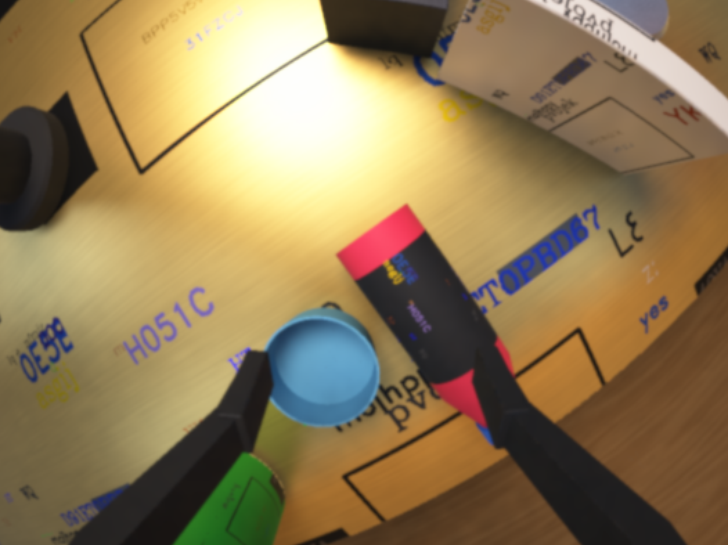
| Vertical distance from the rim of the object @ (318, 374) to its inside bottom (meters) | 0.023 |
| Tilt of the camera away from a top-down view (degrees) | 6 |
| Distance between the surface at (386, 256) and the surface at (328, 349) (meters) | 0.070 |
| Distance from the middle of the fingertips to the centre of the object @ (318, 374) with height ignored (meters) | 0.035 |
